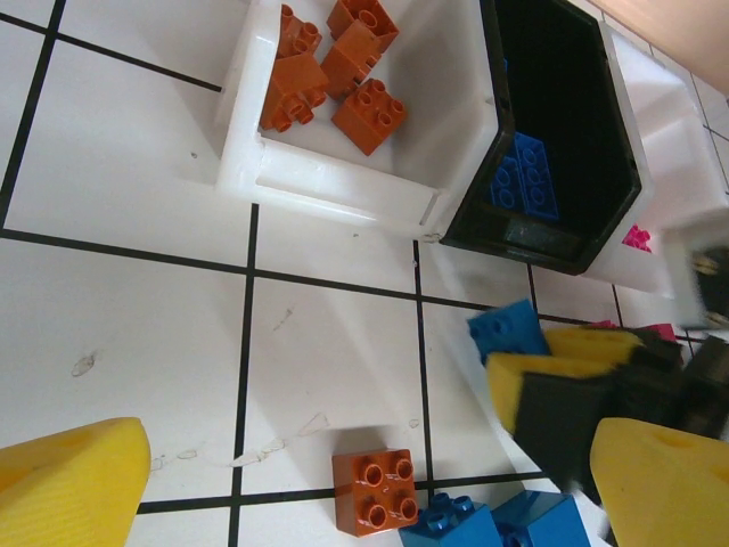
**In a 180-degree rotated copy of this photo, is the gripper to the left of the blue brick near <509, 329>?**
no

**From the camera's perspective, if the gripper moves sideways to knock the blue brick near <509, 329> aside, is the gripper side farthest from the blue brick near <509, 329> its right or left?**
left

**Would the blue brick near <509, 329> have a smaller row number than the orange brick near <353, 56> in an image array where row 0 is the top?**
no

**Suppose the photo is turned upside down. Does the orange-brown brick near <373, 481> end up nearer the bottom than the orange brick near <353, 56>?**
no

